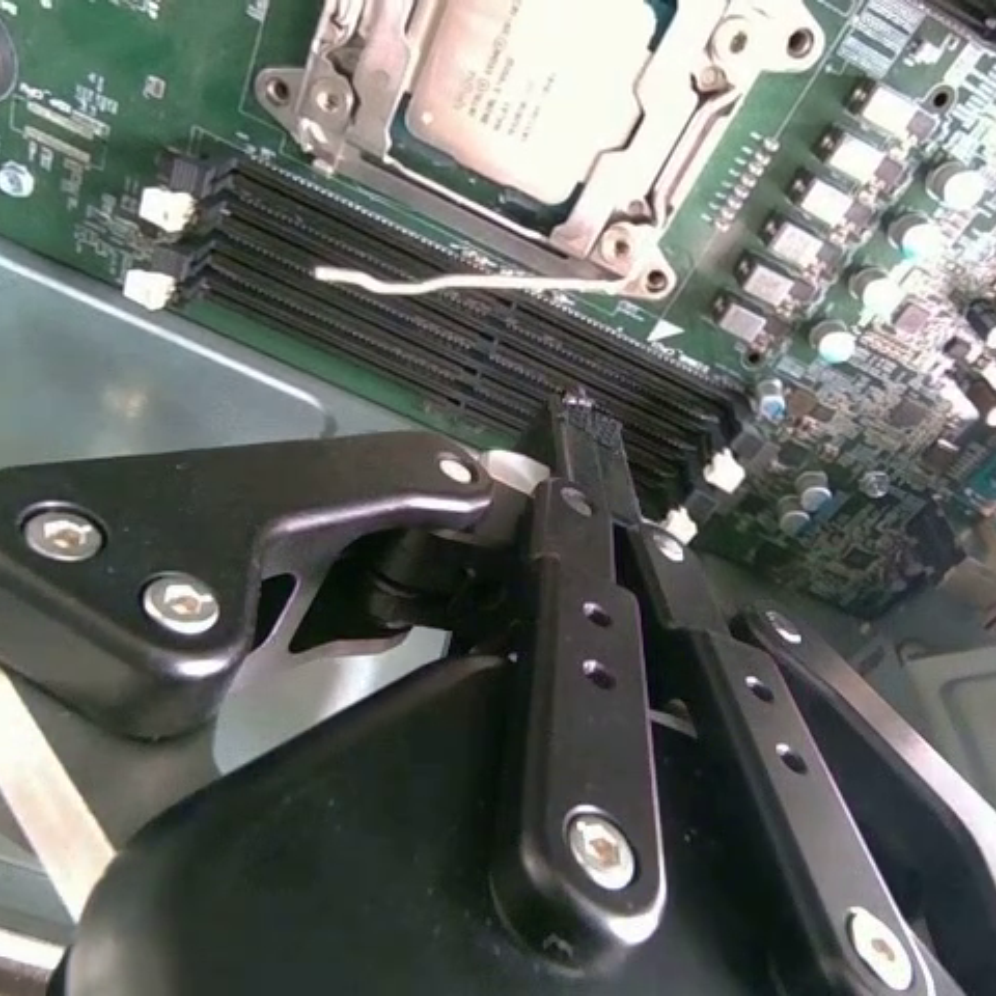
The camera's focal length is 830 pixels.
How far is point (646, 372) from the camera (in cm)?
20.6
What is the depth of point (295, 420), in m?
0.20
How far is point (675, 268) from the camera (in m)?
0.19
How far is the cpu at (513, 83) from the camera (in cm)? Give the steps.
Physical size ≈ 4.5 cm
Opposite edges: (421, 62), (637, 113)
Apparent size = √((637 - 421)² + (113 - 62)²) = 222 px
Distance from the camera = focal length · physical size / apparent size = 830 · 4.5 / 222 = 16.8 cm
